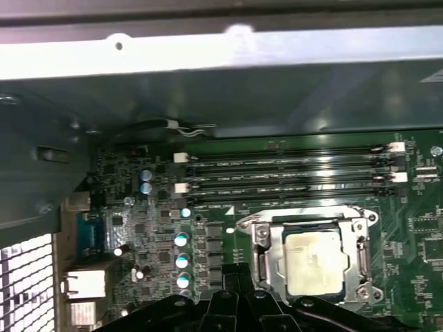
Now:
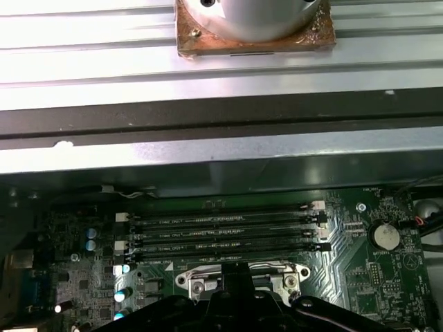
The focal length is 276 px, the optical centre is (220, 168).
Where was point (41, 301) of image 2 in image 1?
[98, 244]
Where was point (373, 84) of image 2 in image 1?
out of view
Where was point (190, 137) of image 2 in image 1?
[421, 21]
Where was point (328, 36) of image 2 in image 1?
out of view
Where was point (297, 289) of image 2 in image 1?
[364, 234]
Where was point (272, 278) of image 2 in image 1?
[340, 223]
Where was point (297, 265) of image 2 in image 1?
[366, 211]
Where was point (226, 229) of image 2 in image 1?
[291, 172]
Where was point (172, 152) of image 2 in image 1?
[396, 42]
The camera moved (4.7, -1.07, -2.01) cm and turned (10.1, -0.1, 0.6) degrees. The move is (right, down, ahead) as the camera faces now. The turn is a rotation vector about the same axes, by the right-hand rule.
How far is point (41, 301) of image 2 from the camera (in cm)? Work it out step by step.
Match in image 1: (98, 244)
Lens distortion: small
Without the rotation = (98, 244) rotated by (-10.1, 0.1, -0.6) degrees = (91, 301)
Shift in x = 91 - 41 = 50 px
Pixels from centre = 91 - 220 = -129 px
Depth = (focal length × move right - pixels from centre × move ahead) / shift = (276 × 4.7 - (-129) × (-2.01)) / 50 = (1297.2 - 259.29) / 50 = 1037.91 / 50 = 20.8 cm
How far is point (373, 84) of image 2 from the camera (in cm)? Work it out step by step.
Match in image 1: out of view, so can't triangulate
Estimated depth ≈ 26.7 cm
